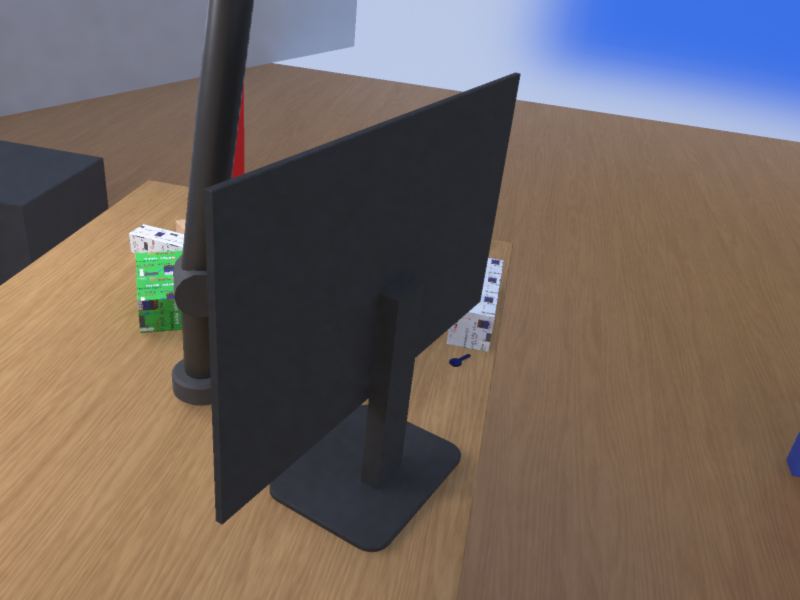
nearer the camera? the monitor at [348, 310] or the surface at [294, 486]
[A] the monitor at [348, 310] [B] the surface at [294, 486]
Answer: A
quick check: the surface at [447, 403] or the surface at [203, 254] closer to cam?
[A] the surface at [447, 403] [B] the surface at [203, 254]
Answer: B
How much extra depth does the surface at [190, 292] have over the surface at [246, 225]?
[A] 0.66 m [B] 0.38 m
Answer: B
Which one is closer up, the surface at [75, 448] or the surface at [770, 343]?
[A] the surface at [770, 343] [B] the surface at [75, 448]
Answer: B
